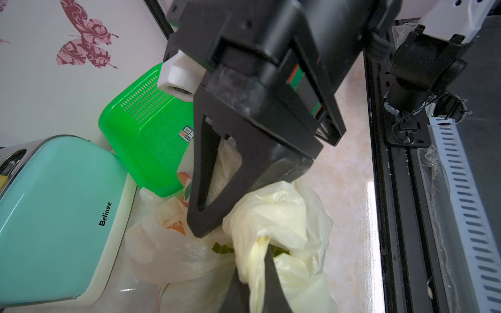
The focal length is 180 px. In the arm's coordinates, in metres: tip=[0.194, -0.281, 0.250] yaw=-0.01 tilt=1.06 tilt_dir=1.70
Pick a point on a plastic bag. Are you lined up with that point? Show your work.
Plastic bag: pixel (284, 211)
Going straight down, the gripper lands at: (252, 249)
Error right in the image: about 0.021 m
Error up in the image: about 0.013 m
Image right, in the arm's axes = (cos(yaw), sin(yaw)) = (cos(-0.01), sin(-0.01)) = (1.000, -0.010)
Image up, in the arm's axes = (-sin(yaw), cos(yaw)) = (0.010, 1.000)
Move = error right * image right + error up * image up = 0.021 * (1.000, -0.010) + 0.013 * (0.010, 1.000) = (0.021, 0.013) m
Target = tip + move = (0.194, -0.281) + (0.021, 0.013) = (0.215, -0.268) m
Distance to move = sqrt(0.021^2 + 0.013^2) = 0.025 m
Lined up (within 0.02 m)? 0.025 >= 0.02, so no
